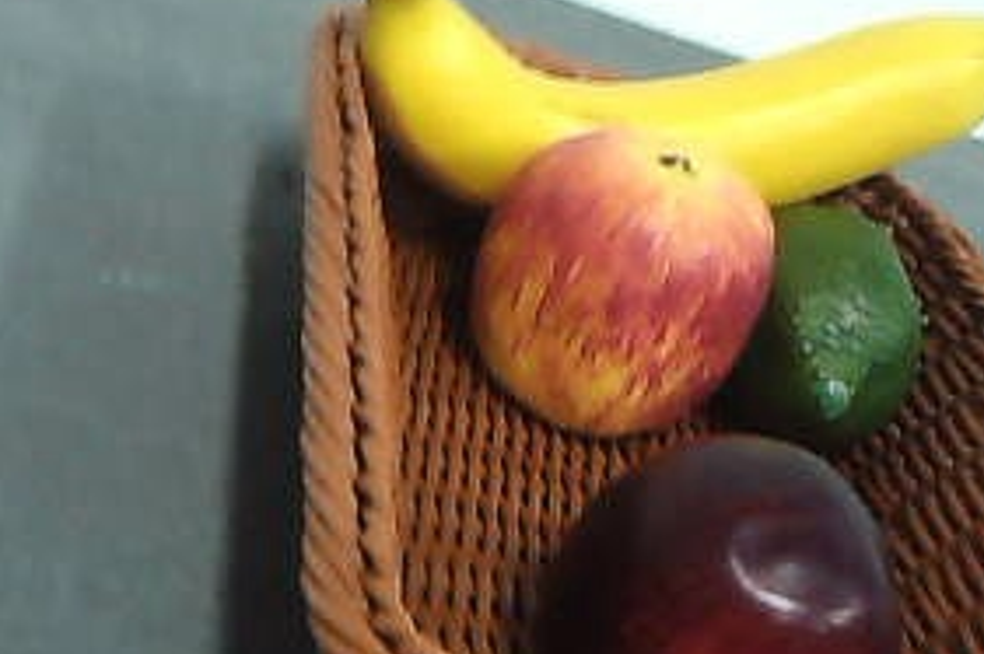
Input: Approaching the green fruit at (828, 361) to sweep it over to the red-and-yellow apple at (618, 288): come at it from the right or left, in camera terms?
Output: Right.
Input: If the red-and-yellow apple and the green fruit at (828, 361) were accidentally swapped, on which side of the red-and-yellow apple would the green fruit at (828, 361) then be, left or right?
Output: Left.
